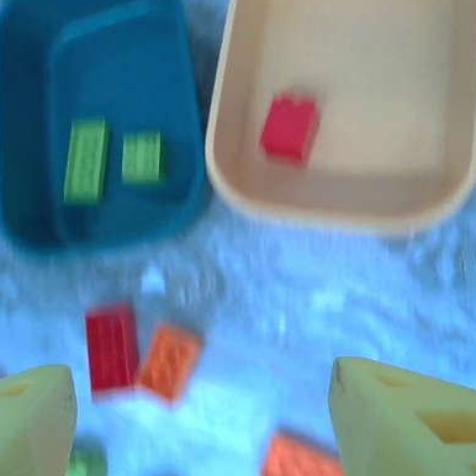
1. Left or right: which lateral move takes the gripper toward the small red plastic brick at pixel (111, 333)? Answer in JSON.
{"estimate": "left"}
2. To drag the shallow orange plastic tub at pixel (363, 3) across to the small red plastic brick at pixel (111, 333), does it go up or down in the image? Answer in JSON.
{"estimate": "down"}
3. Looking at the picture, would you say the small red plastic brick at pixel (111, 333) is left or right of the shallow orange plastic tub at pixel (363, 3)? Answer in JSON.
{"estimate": "left"}
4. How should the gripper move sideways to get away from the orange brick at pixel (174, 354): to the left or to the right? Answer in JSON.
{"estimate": "right"}
